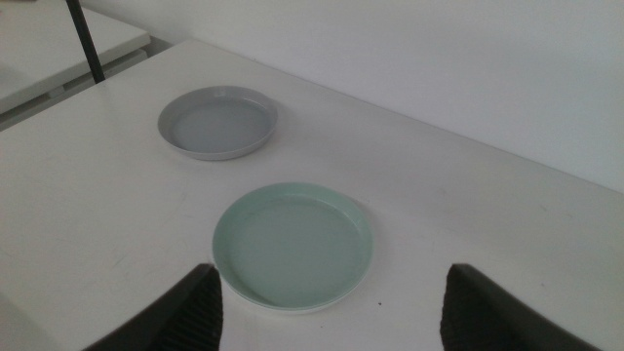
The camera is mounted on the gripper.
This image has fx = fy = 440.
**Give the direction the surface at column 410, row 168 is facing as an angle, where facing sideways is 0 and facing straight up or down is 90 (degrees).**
90

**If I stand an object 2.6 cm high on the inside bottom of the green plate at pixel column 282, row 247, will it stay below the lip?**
no

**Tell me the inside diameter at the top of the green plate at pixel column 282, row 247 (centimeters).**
17.6

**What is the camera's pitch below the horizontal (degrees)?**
42

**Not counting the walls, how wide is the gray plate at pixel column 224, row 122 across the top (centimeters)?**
17.3

